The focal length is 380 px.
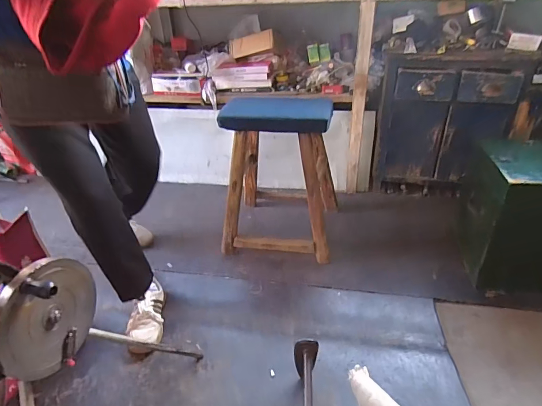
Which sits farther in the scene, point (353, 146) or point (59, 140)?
point (353, 146)

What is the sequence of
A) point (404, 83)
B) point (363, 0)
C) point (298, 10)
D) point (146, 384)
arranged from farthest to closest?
point (298, 10)
point (404, 83)
point (363, 0)
point (146, 384)

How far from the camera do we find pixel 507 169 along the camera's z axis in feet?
3.134

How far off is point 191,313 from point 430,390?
64.0cm

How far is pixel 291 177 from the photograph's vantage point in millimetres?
1563

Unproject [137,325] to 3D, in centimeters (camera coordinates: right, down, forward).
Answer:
(-34.2, 31.5, 96.2)

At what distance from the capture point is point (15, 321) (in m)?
0.479

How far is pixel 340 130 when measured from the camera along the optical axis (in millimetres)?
1418

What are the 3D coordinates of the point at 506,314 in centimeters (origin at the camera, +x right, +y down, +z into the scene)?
(67.6, 32.1, 106.3)

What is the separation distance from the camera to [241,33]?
1425 mm

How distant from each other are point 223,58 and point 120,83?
2.349 ft

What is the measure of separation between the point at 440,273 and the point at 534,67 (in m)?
0.687

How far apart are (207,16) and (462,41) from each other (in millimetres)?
934

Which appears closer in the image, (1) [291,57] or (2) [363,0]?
(2) [363,0]

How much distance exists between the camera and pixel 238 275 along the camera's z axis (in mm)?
1176

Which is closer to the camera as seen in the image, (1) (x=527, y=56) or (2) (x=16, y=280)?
(2) (x=16, y=280)

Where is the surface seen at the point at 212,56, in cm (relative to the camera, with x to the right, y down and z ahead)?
(-21.2, -53.3, 136.9)

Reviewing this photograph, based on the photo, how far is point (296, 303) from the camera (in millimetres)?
1082

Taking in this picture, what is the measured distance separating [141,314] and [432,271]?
0.860m

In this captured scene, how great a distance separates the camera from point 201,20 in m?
1.493

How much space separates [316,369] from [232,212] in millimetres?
535

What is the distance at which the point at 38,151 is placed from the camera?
28.59 inches

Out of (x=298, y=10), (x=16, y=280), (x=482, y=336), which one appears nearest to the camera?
(x=16, y=280)
